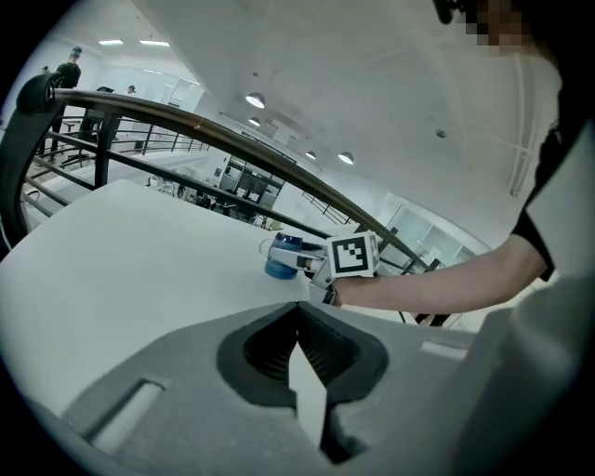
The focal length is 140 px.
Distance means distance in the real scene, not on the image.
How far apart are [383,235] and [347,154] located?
13.106ft

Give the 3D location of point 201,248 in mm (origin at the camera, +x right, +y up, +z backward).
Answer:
(-205, -26, -264)

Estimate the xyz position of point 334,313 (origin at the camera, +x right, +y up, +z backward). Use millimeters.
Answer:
(24, -52, -85)

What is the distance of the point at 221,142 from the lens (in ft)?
1.31

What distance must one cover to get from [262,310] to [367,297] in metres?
0.21

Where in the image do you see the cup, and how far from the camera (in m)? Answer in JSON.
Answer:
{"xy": [282, 271], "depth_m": 0.295}

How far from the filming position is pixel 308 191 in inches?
23.53

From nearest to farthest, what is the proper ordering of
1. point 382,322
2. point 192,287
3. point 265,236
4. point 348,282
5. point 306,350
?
point 382,322, point 306,350, point 192,287, point 348,282, point 265,236

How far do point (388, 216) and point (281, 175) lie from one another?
5.50 metres

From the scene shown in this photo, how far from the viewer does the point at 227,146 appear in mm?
414

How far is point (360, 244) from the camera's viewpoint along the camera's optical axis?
198 mm

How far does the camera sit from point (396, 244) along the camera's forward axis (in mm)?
1069

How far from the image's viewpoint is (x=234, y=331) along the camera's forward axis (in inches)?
2.38

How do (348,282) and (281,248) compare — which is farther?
(281,248)

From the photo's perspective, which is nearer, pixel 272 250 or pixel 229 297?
pixel 229 297

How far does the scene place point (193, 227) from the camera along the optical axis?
0.30 meters

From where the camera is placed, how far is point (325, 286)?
0.23 meters

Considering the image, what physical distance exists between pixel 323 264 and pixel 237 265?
0.18 metres
